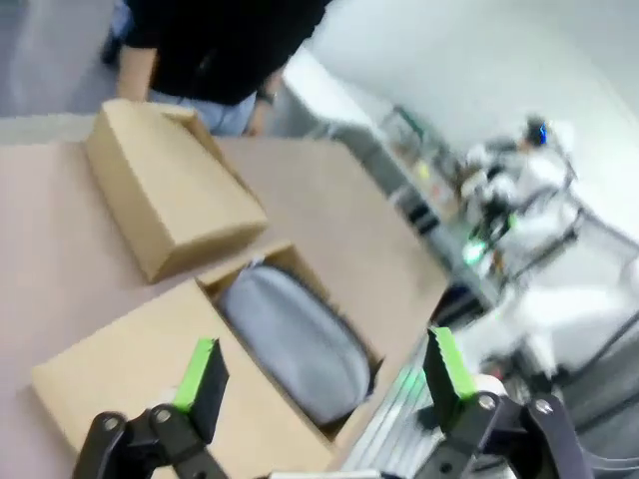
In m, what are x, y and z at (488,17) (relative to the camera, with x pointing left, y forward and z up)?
(-1.571, 2.632, 2.112)

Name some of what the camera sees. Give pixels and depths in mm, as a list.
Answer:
- closed box [165,195]: 393 mm

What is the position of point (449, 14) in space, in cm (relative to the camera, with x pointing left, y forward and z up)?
(-121.7, 275.0, 215.4)

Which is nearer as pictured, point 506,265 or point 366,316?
point 366,316

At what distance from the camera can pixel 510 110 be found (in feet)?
9.133

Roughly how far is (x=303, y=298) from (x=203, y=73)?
538 millimetres

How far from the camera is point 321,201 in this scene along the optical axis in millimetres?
839

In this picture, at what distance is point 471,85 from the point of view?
9.577 ft

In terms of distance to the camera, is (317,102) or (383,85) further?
(383,85)

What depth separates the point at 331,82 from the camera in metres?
1.780

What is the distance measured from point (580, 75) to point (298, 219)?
3.164 m

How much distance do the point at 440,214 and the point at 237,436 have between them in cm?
178.2

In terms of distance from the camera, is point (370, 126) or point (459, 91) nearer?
point (370, 126)

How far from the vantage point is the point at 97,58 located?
5.257 feet

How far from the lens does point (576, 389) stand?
2749 millimetres

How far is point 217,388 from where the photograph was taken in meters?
0.122

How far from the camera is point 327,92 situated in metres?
1.589

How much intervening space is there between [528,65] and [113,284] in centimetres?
346.6
